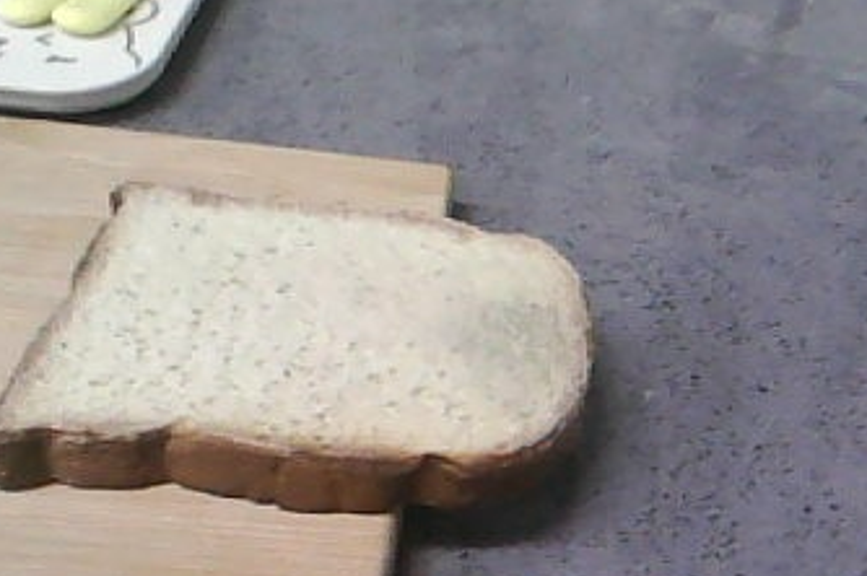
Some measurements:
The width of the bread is 13.6 centimeters.
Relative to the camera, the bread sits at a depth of 32.2 centimeters.
